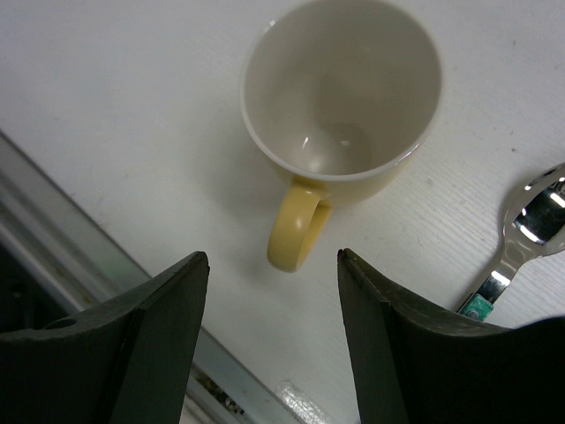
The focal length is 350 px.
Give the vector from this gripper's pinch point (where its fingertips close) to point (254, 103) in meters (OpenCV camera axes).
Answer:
(-0.007, -0.067, 0.001)

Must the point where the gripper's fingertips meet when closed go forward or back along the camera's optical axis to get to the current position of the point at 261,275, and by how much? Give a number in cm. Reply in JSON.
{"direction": "forward", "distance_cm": 8.2}

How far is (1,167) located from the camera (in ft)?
0.90

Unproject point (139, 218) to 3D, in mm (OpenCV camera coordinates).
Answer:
(-104, 3, 250)

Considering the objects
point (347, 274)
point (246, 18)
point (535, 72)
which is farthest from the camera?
point (246, 18)

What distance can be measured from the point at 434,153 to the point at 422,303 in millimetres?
163

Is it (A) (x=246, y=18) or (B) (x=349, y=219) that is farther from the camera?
(A) (x=246, y=18)

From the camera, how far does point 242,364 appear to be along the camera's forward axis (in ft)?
0.73

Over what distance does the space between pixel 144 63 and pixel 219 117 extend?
0.08 m

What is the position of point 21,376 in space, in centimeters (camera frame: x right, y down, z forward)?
(-3.8, 2.3, 4.9)

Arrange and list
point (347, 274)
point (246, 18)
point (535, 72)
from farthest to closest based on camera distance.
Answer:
point (246, 18) → point (535, 72) → point (347, 274)

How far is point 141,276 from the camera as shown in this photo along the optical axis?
0.798 ft

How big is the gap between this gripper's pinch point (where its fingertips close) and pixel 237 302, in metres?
0.09

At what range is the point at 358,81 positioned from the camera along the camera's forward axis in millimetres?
169

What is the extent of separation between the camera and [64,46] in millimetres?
283

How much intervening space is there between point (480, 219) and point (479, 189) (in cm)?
1.9

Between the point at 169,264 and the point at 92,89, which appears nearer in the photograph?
the point at 169,264

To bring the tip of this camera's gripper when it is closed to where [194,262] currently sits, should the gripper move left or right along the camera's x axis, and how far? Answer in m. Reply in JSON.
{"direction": "left", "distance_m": 0.028}

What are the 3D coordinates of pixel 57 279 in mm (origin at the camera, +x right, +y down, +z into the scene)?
(-164, 47, 251)

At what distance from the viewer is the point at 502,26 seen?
233mm

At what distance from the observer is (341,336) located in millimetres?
218

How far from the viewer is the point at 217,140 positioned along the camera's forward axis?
250 mm

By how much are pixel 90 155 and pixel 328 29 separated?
0.670 ft

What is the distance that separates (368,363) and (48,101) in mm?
308

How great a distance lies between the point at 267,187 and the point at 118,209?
11.1cm

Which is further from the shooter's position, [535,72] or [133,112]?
[133,112]

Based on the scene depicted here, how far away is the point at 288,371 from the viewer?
0.719 feet
